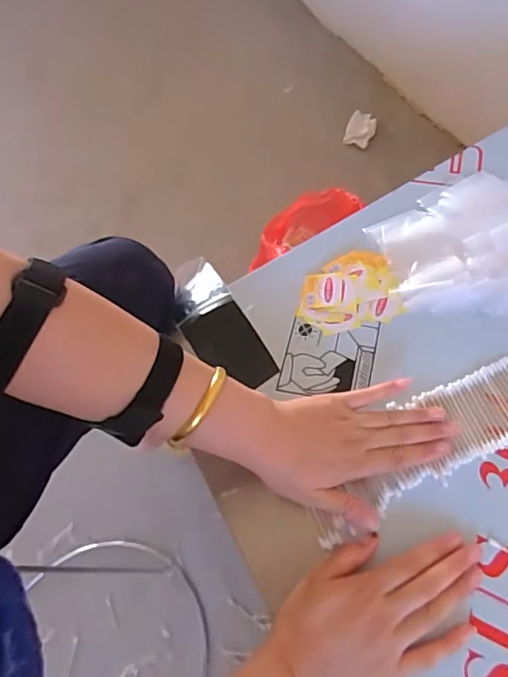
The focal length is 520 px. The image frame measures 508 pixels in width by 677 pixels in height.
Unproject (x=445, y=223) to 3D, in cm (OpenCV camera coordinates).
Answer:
(21.6, -13.1, 53.9)

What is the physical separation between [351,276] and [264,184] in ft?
5.11

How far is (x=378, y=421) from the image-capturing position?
0.46 metres

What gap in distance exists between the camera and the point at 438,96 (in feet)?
4.72

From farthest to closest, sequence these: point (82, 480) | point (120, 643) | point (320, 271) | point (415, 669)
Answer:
1. point (82, 480)
2. point (120, 643)
3. point (320, 271)
4. point (415, 669)

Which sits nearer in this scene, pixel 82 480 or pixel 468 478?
pixel 468 478

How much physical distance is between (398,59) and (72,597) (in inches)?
60.91

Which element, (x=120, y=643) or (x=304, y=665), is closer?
(x=304, y=665)

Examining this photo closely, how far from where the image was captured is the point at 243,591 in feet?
2.84

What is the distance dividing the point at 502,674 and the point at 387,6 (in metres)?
1.50

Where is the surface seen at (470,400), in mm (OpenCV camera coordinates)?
(205, 57, 462)

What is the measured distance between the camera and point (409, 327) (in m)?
0.51

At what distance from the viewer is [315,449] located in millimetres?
434

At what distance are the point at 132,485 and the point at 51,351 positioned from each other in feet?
2.23

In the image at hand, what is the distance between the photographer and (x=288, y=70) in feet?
5.44

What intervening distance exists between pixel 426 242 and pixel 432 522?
28.2 centimetres

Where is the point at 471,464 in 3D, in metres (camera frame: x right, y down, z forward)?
(0.196, 0.111, 0.441)

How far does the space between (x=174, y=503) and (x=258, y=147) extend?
1.50m

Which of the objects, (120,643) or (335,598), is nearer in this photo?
(335,598)

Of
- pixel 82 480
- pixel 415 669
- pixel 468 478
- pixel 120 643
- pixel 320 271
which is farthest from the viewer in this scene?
pixel 82 480

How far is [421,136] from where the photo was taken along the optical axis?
4.302ft

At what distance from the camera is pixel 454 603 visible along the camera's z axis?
39.6cm

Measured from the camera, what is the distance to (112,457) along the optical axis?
101.1 cm
